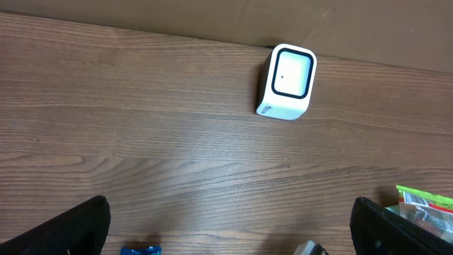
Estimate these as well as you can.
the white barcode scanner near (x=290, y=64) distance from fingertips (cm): 37.2
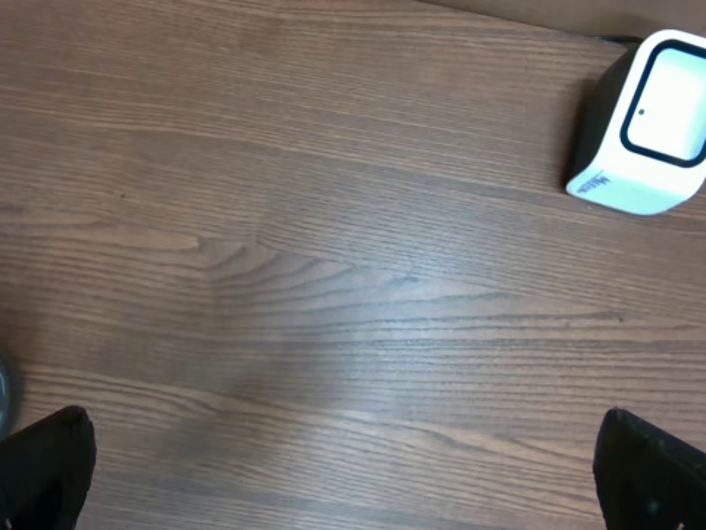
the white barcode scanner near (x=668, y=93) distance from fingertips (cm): 40.2
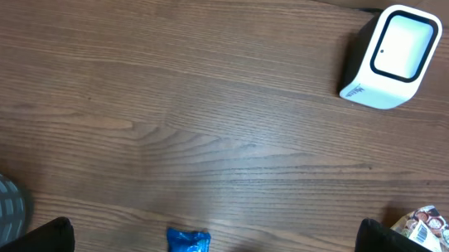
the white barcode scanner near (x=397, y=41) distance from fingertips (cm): 40.1
